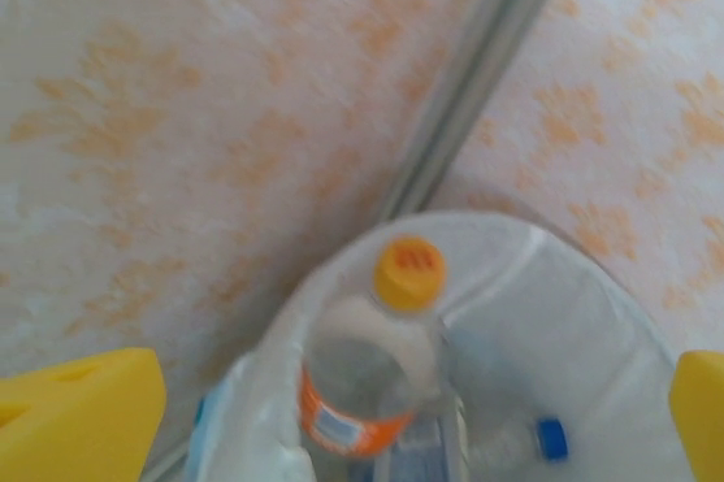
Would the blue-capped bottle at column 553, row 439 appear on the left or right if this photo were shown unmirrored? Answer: right
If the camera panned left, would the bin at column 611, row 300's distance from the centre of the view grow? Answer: yes
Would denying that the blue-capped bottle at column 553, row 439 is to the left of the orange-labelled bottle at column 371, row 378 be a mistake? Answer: no
